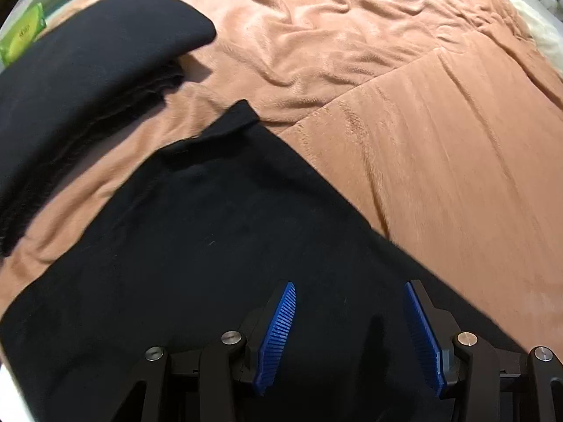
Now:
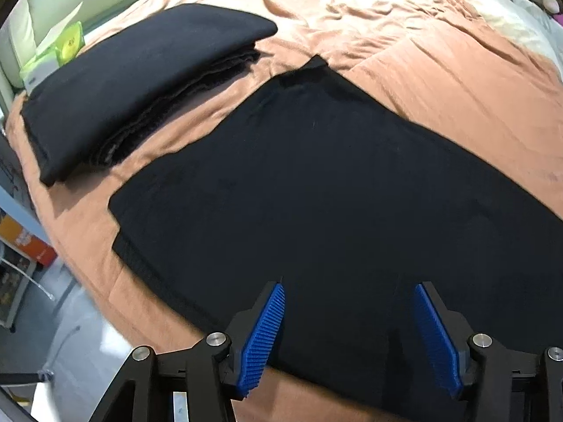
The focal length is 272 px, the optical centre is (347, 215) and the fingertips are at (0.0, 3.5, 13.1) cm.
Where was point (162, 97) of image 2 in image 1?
[42, 163]
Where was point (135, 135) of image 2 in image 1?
[20, 216]
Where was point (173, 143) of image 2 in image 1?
[50, 241]
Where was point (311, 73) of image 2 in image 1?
[220, 143]
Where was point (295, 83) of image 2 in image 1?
[192, 163]
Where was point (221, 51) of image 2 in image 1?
[116, 81]
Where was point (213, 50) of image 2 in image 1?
[104, 82]
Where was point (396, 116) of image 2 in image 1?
[364, 229]
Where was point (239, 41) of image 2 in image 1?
[145, 62]
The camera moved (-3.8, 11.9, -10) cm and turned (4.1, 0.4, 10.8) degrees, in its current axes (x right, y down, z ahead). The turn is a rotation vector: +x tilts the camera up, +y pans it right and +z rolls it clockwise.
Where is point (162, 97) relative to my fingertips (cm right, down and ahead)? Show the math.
Match in image 1: (42, 163)
Lens distortion: too large to triangulate
Depth ≈ 18.5 cm
Right of the camera ≈ -16.7 cm
Down from the camera ≈ -10.7 cm
Offset = (right, down, depth) - fingertips = (-16.7, -10.7, 18.5) - (0.0, 3.5, 13.1) = (-16.7, -14.2, 5.4) cm
Between the fingers? no
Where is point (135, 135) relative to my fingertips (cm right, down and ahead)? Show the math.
Match in image 1: (20, 216)
Lens distortion: too large to triangulate
Depth ≈ 17.7 cm
Right of the camera ≈ -18.7 cm
Down from the camera ≈ -7.1 cm
Offset = (right, down, depth) - fingertips = (-18.7, -7.1, 17.7) - (0.0, 3.5, 13.1) = (-18.7, -10.6, 4.6) cm
Between the fingers? no
